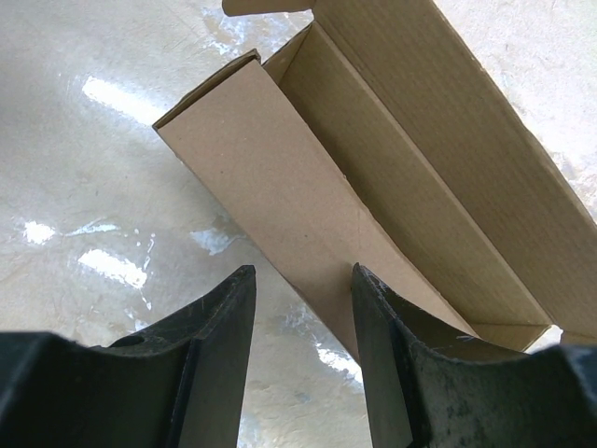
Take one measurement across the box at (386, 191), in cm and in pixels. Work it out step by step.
True size ~ 9.5 cm
Edge pixels: (287, 279), (499, 92)
Size in the image = sqrt((499 - 287)**2 + (279 - 92)**2) = 283 px
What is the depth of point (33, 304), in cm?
21.6
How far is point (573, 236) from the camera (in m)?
0.12
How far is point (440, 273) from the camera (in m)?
0.19
